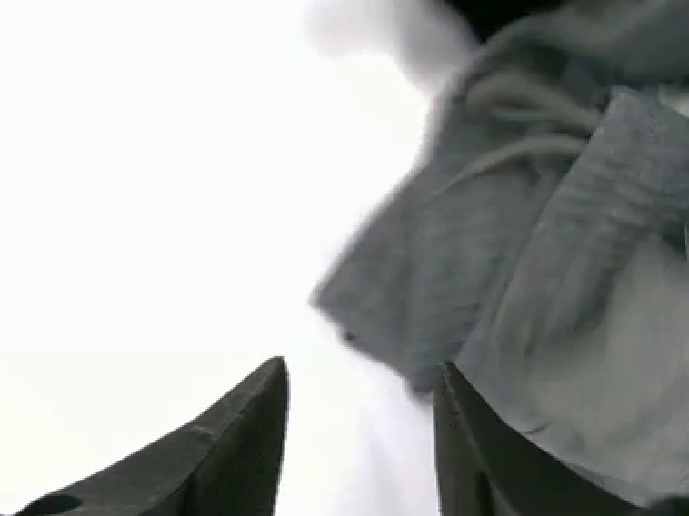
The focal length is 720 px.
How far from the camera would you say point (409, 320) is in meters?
0.277

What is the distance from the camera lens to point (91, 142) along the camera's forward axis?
29.9cm

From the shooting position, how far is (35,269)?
0.999 feet

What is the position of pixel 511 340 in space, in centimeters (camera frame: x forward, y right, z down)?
(25.3, 6.0, 3.0)

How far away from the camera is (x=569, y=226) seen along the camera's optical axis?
0.246 meters

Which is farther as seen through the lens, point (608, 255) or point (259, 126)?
point (259, 126)

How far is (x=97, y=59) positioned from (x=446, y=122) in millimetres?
144

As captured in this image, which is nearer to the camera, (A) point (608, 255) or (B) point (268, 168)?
(A) point (608, 255)

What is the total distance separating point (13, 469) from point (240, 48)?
204 millimetres

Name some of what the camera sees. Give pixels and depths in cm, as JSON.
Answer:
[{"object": "shorts", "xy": [664, 271], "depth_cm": 24.6}]

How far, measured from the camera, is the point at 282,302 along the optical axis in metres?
0.303

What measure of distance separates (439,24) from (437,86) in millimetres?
24

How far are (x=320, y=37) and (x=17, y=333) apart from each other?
17.7cm

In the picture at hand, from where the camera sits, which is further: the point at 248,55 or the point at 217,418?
the point at 248,55

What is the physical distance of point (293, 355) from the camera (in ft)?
1.000

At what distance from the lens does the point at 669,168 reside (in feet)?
0.793

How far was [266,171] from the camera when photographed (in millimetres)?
299

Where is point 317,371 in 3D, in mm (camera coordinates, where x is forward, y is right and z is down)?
(305, -11, 49)
